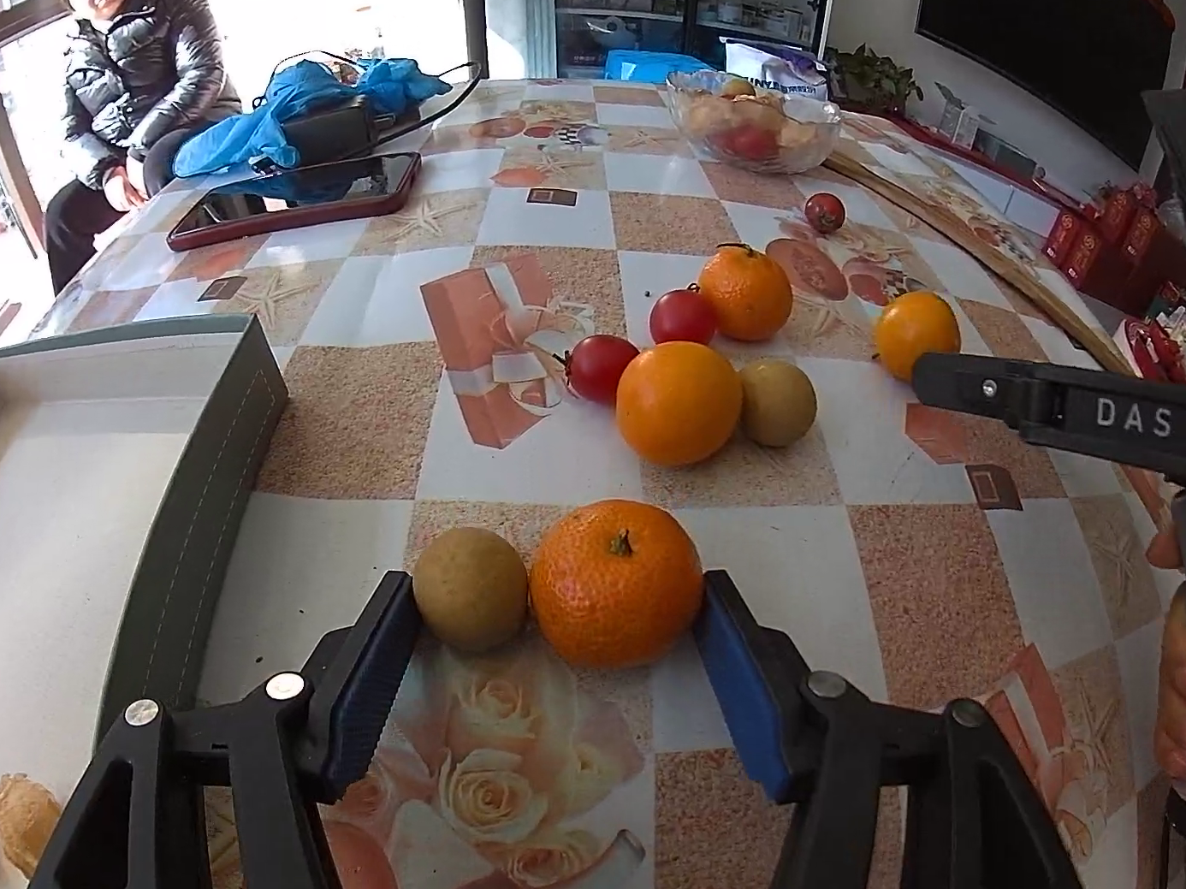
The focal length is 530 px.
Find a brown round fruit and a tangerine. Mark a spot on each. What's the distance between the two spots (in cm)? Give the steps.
Brown round fruit: pixel (470, 580), depth ≈ 10.3 cm
Tangerine: pixel (617, 591), depth ≈ 9.6 cm
Offset in the image plane ≈ 2.9 cm
Depth offset = 10.3 − 9.6 = 0.7 cm
Total distance = √(offset in the image plane² + depth offset²) = √(2.9² + 0.7²) = 3.0 cm
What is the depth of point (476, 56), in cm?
110.5
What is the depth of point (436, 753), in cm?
10.1
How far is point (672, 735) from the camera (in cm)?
10.4
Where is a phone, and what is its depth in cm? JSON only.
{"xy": [360, 186], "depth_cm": 25.8}
